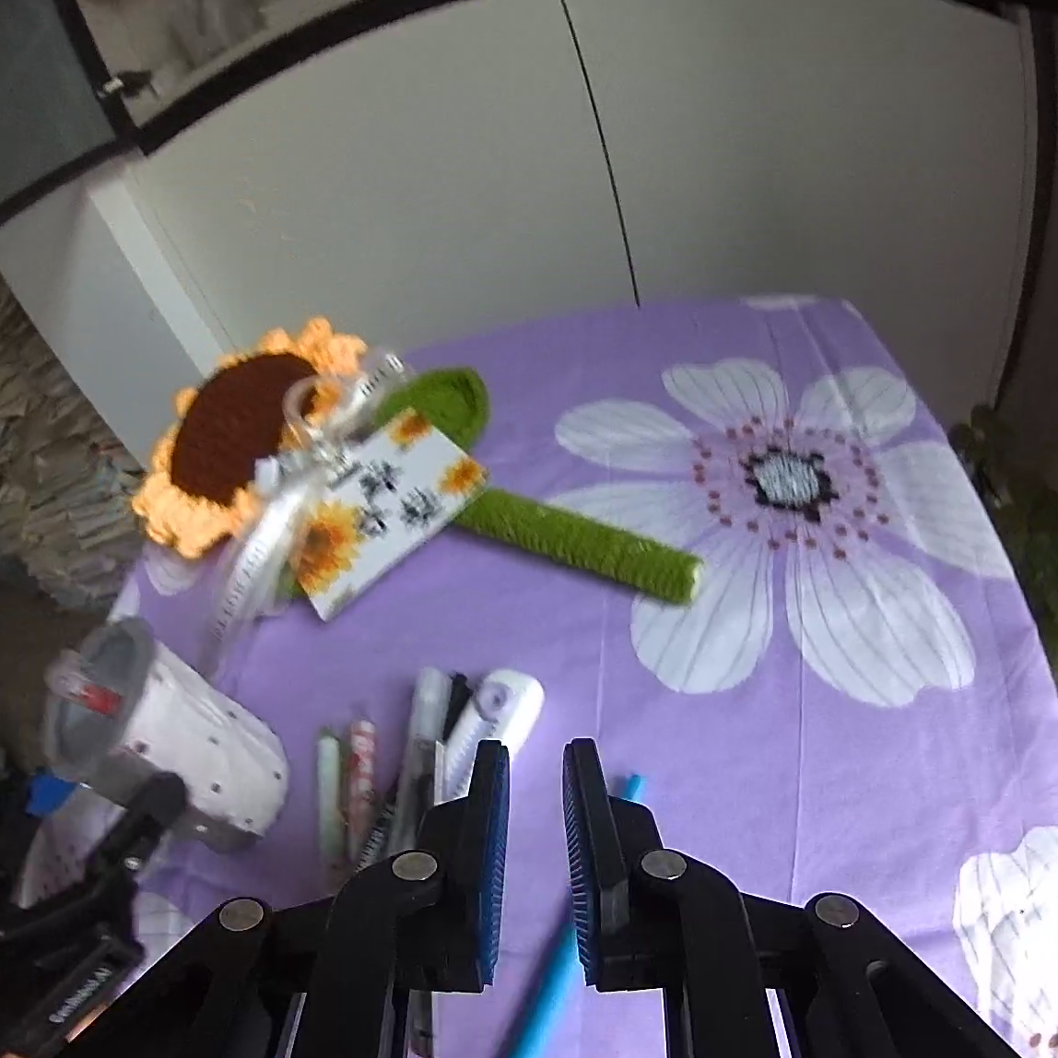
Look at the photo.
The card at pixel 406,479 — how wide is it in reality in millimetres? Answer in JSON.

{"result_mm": 104}

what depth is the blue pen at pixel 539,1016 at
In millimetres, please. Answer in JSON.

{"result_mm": 157}

